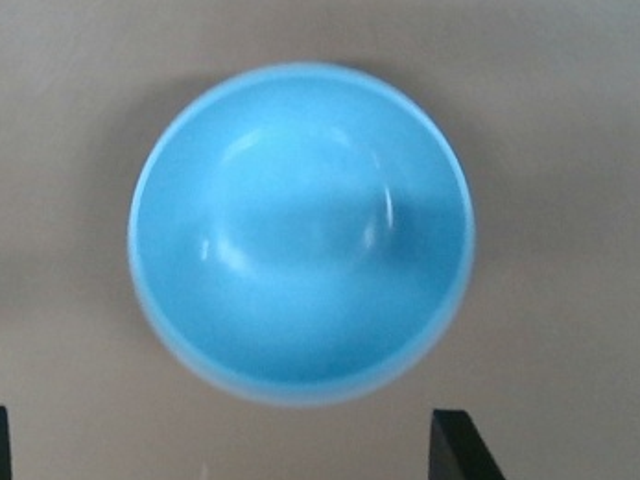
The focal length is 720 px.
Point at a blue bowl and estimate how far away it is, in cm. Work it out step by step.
Location: (301, 229)
Opposite edges: (130, 233), (473, 233)
Apparent size = 473 − 130 = 343 px
Physical size ≈ 13.5 cm
Distance from the camera = focal length × physical size ÷ apparent size = 720 × 13.5 ÷ 343 = 28.3 cm
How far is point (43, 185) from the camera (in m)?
0.320
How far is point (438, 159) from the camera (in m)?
0.282
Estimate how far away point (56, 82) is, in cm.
31.2
